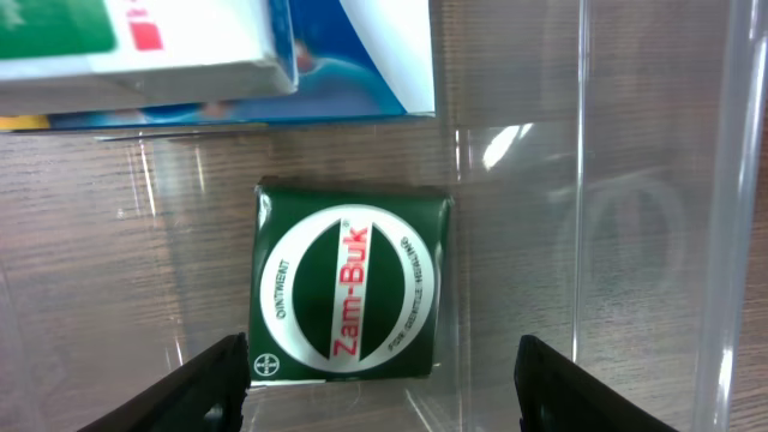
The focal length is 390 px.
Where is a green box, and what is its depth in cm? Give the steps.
Pixel: (351, 246)
Endpoints: (341, 379), (355, 189)
Size in pixels = sqrt((355 - 341)^2 + (379 - 189)^2) = 191 px
Physical size ≈ 6.2 cm
Depth = focal length * physical size / size in pixels = 390 * 6.2 / 191 = 12.7 cm
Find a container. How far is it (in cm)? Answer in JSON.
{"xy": [588, 145], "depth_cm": 16.6}
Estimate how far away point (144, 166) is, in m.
0.14
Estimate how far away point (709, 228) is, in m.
0.19
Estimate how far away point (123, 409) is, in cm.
6.0
